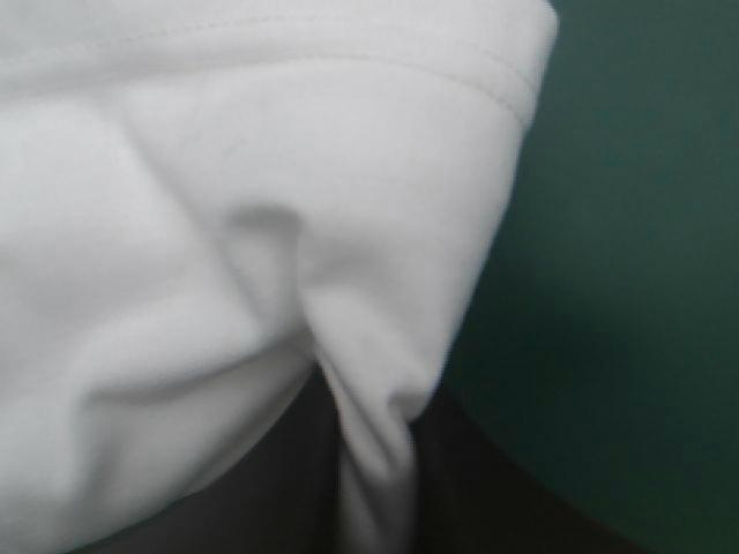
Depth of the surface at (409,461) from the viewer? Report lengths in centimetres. About 9.4 cm from the camera.
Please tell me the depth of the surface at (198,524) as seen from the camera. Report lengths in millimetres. I'd estimate 64 mm.
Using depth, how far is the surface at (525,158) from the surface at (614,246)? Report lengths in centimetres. The distance is about 3.1 cm.
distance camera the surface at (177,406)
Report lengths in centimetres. 11.1 cm from the camera.
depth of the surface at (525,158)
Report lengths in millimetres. It's 148 mm away.
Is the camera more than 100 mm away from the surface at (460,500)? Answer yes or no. No
